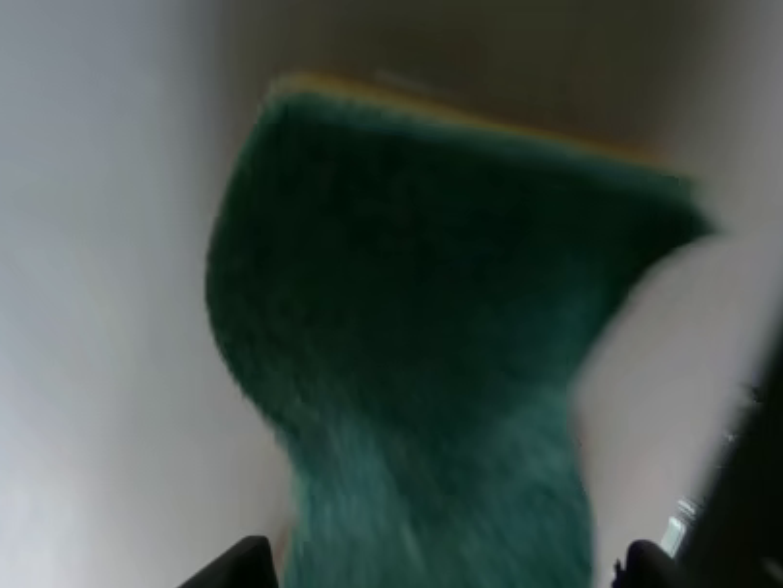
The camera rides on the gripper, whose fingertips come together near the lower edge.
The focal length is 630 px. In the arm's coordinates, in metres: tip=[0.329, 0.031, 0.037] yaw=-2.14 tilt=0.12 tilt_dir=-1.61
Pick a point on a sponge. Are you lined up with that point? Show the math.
Sponge: pixel (435, 242)
Going straight down, the gripper lands at: (433, 512)
Gap right in the picture ≈ 0.000 m
Gap up in the picture ≈ 0.048 m
Picture right, in the arm's axes = (cos(yaw), sin(yaw)) = (cos(-2.14), sin(-2.14)) = (-0.539, -0.842)
Picture up, in the arm's axes = (-sin(yaw), cos(yaw)) = (0.842, -0.539)
Move = gap right × picture right + gap up × picture up = 0.000 × (-0.539, -0.842) + 0.048 × (0.842, -0.539) = (0.040, -0.026) m
New position = tip + move = (0.329, 0.031) + (0.040, -0.026) = (0.369, 0.005) m
Distance to move = √(0.040² + (-0.026)²) = 0.048 m
Lined up (within 0.02 m)? 0.048 ≥ 0.02, so no
